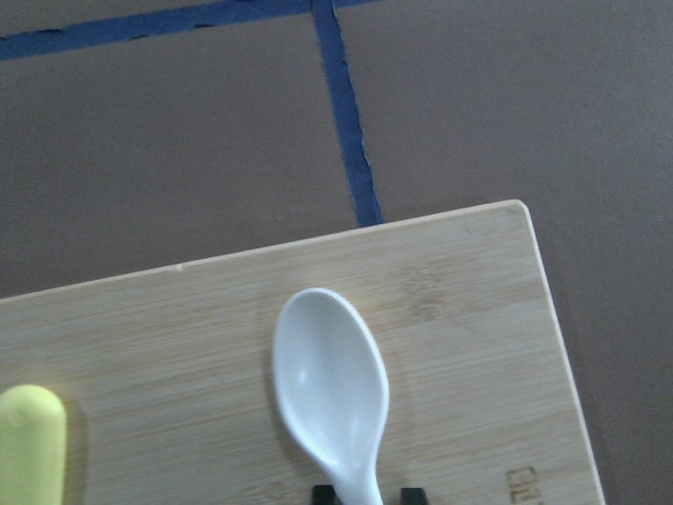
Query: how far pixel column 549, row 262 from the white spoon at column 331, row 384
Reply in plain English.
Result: It's about 3.8 inches.
